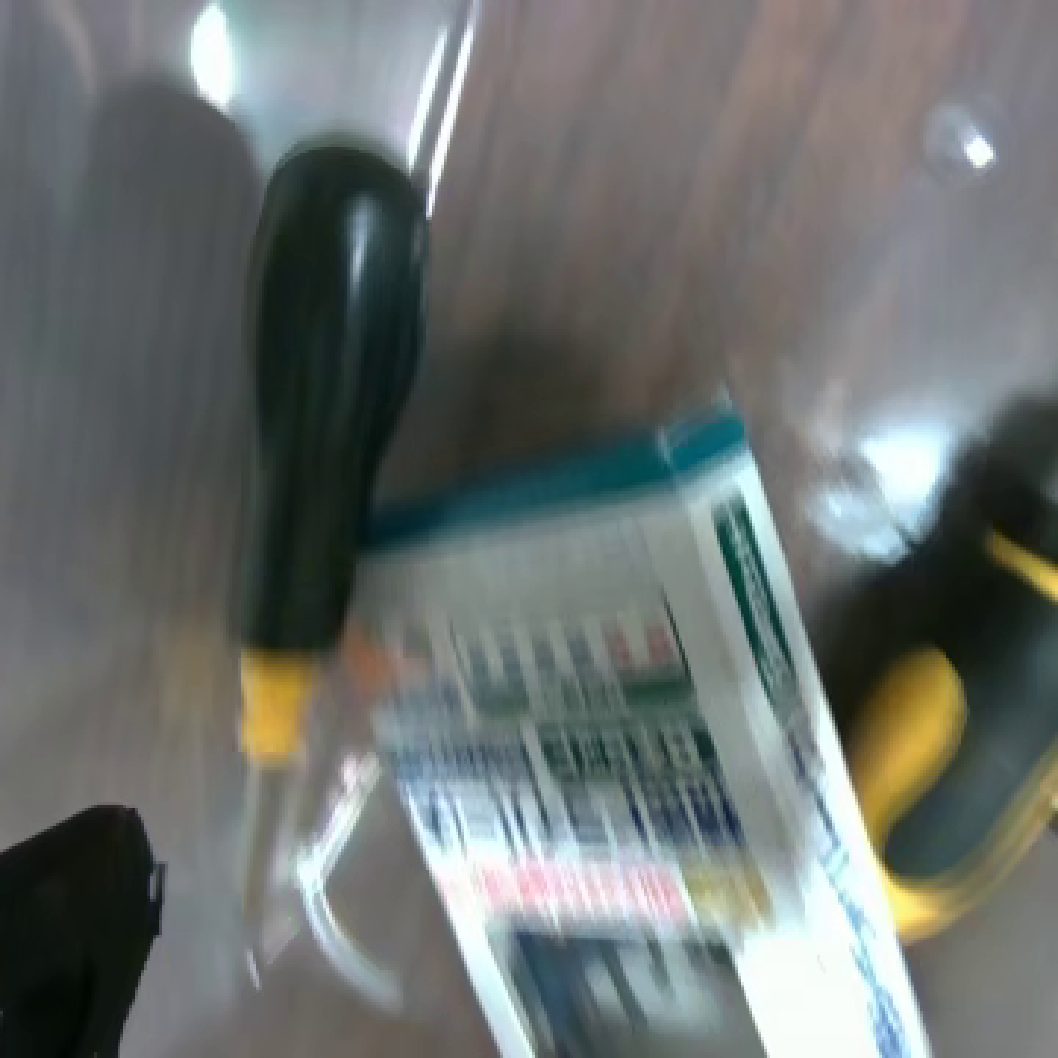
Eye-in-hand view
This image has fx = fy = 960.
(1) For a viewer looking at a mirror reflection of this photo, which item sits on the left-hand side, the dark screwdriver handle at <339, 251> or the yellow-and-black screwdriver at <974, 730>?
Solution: the yellow-and-black screwdriver
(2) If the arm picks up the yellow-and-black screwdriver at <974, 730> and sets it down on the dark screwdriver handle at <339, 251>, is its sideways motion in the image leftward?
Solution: yes
